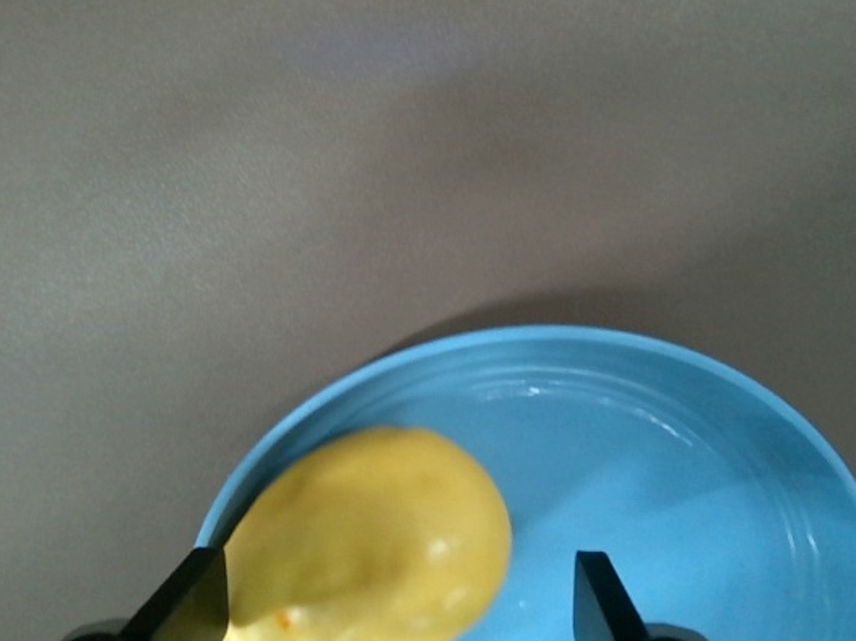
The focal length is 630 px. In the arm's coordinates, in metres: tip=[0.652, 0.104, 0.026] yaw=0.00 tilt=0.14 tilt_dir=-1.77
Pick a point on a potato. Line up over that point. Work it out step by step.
Potato: pixel (364, 572)
Where the gripper would land: (406, 568)
Error right in the image ≈ -0.007 m
Error up in the image ≈ 0.013 m
Image right, in the arm's axes = (cos(yaw), sin(yaw)) = (cos(0.00), sin(0.00)) = (1.000, 0.000)
Image up, in the arm's axes = (-sin(yaw), cos(yaw)) = (0.000, 1.000)
Move = error right × image right + error up × image up = -0.007 × (1.000, 0.000) + 0.013 × (0.000, 1.000) = (-0.007, 0.013) m
Target = tip + move = (0.652, 0.104) + (-0.007, 0.013) = (0.645, 0.117) m
Distance to move = √((-0.007)² + 0.013²) = 0.015 m
Lined up before the move (within 0.02 m)? 0.015 < 0.02, so yes
